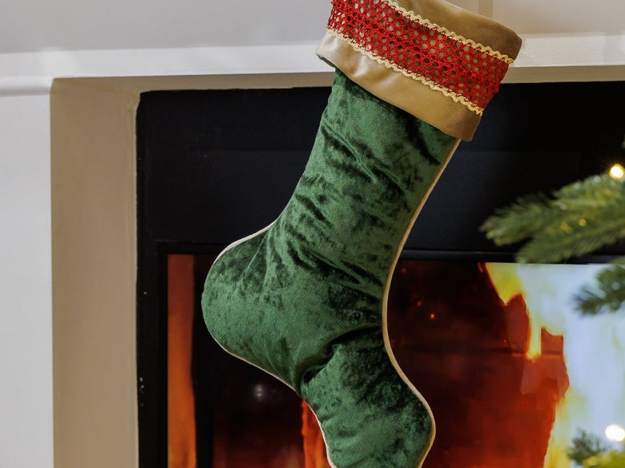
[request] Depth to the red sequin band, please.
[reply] ~1122 millimetres
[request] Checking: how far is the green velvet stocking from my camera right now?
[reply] ~1166 millimetres
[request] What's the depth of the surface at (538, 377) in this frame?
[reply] ~1358 millimetres
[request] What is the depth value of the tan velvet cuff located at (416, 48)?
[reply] ~1123 millimetres
